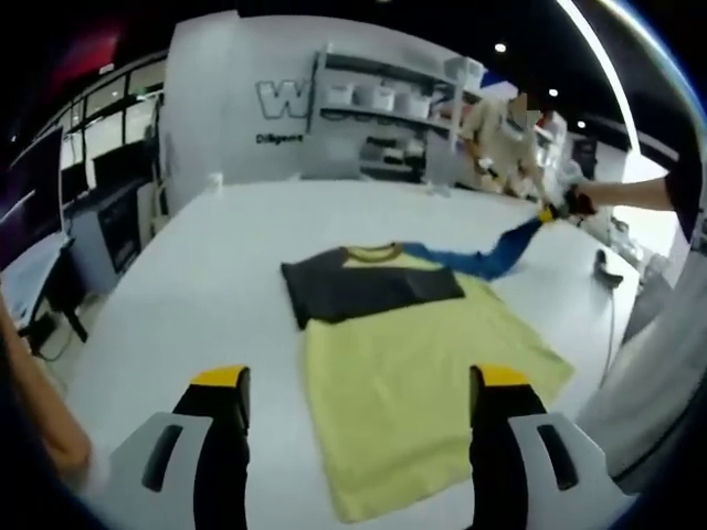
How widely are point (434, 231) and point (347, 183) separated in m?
0.57

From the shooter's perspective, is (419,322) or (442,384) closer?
(442,384)

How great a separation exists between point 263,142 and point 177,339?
261.3cm

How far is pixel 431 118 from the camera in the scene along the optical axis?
229.9cm

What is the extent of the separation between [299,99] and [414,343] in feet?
9.14

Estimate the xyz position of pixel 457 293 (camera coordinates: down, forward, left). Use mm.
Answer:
(49, 393, -177)

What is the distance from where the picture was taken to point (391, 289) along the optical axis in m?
0.38

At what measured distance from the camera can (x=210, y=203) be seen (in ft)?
2.34

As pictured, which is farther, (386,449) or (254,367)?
(254,367)

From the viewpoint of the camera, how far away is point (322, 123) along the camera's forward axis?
2327mm

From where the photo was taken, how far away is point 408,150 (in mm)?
2475

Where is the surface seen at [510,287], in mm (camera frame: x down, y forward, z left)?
(47, 431, -329)

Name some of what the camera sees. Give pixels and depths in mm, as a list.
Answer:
- white bench (220, 276): 373 mm
- yellow shirt (409, 387): 236 mm

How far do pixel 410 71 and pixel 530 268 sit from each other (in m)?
2.41

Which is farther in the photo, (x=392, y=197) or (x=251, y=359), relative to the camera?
(x=392, y=197)

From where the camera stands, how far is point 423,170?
231.2 centimetres

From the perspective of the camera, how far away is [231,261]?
420 mm

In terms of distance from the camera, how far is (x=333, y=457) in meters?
0.16
